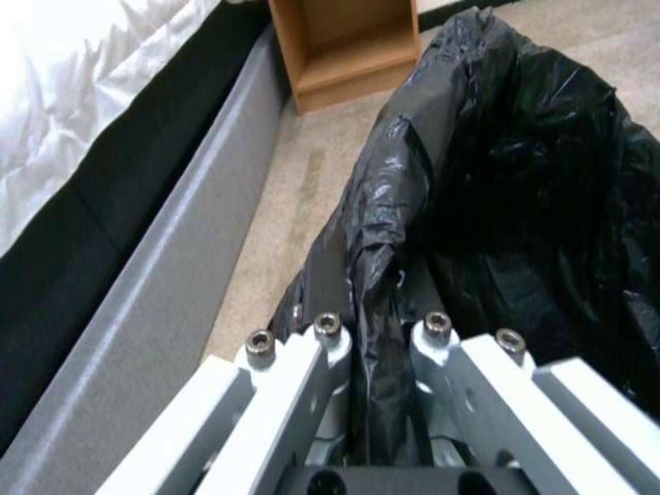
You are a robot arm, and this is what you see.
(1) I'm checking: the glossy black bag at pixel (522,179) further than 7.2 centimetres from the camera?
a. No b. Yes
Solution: b
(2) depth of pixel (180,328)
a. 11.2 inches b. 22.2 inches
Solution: b
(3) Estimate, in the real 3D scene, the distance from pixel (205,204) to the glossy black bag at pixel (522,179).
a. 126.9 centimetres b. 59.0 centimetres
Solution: b
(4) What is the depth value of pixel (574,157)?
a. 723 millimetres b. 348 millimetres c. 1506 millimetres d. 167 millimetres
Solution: d
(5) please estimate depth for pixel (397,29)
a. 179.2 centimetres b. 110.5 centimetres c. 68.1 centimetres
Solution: b
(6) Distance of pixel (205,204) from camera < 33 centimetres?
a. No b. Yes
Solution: a
